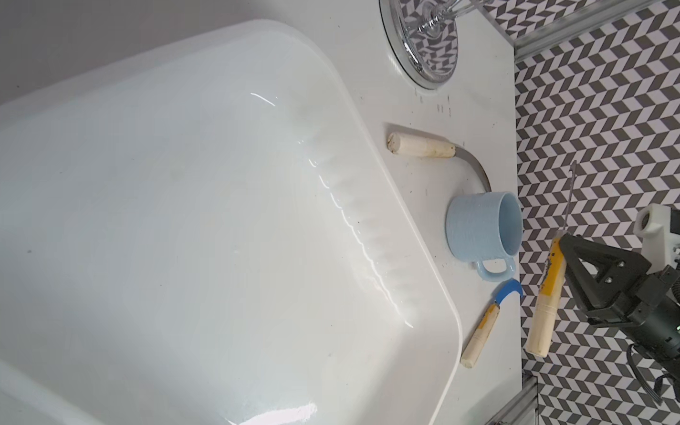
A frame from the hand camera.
Which is the far one, the spot at (147, 268) or the spot at (458, 152)? That's the spot at (458, 152).
Which is farther from the spot the photo was taken from, the spot at (36, 284) or the spot at (395, 82)? The spot at (395, 82) is deeper.
How distant is the spot at (487, 86) from the spot at (395, 82)? A rough figure will do. Around 28 centimeters.
Need to know how much deeper the spot at (487, 86) is than the spot at (631, 357). A rough figure will do. About 32 centimeters further away.
